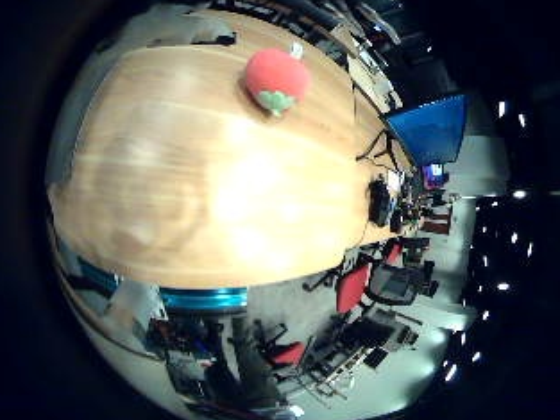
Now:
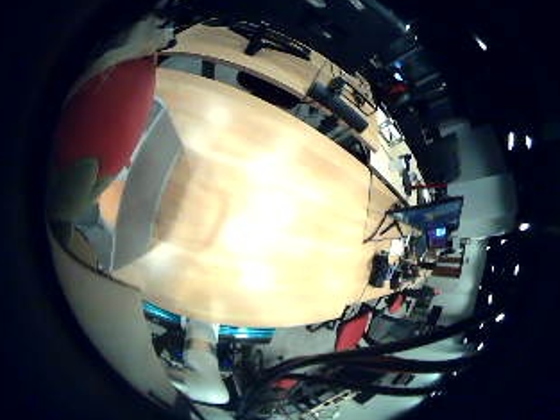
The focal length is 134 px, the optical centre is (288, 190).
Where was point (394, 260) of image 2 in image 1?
[392, 195]
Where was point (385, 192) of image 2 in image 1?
[372, 111]
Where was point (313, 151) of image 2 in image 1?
[270, 35]
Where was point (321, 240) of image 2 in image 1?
[291, 129]
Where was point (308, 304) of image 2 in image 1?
[287, 242]
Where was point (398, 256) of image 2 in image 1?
[395, 192]
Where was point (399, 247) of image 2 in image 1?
[396, 182]
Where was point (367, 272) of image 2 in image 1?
[366, 204]
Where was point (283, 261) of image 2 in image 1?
[225, 154]
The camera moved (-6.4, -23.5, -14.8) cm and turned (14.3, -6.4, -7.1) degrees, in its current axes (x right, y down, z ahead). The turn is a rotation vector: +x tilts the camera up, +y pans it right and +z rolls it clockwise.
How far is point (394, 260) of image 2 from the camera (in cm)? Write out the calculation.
In image 1: (392, 195)
Lens distortion: too large to triangulate
Depth ≈ 77.4 cm
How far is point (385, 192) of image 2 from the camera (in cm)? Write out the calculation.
In image 1: (372, 111)
Lens distortion: too large to triangulate
Depth ≈ 78.3 cm
